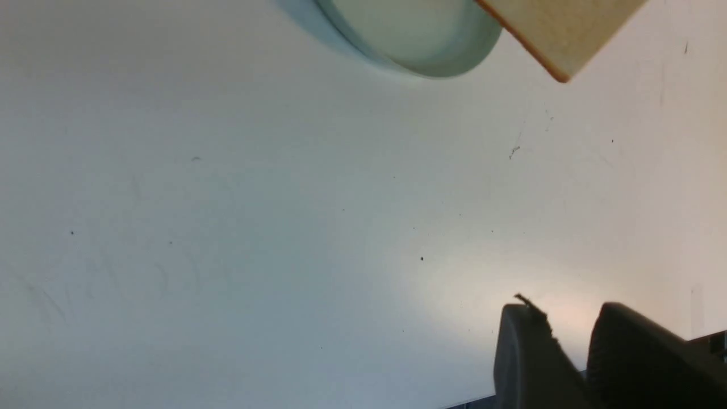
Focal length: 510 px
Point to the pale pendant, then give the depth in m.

Not visible

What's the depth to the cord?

Cord not found

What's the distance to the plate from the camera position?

Roughly 0.31 m

